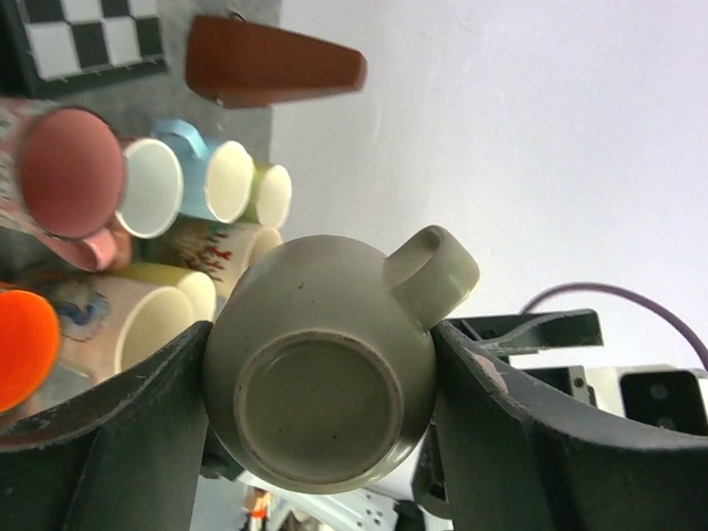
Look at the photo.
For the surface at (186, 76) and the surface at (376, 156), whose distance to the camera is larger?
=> The surface at (376, 156).
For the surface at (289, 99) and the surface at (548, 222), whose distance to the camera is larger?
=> The surface at (548, 222).
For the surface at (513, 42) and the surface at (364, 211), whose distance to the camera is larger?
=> The surface at (364, 211).
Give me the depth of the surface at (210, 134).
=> 0.613 meters.
